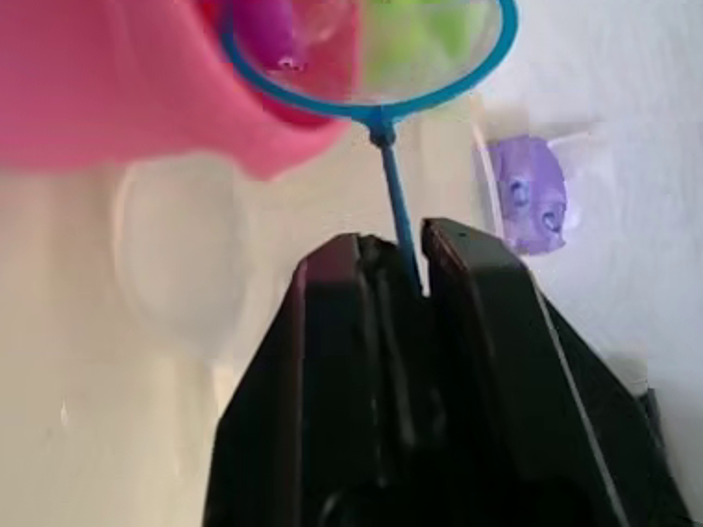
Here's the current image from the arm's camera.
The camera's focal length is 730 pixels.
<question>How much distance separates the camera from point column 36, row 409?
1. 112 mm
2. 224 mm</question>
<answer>2</answer>
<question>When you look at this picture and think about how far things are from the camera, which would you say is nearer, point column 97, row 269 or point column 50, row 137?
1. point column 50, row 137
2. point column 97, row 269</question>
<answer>1</answer>
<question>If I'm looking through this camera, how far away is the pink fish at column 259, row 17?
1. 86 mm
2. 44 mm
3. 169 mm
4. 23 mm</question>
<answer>3</answer>
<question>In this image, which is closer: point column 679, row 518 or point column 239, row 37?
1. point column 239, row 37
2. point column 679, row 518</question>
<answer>2</answer>
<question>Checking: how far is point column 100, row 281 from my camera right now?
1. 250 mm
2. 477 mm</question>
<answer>1</answer>
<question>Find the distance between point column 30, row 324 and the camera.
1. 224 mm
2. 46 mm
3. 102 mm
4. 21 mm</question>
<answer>1</answer>
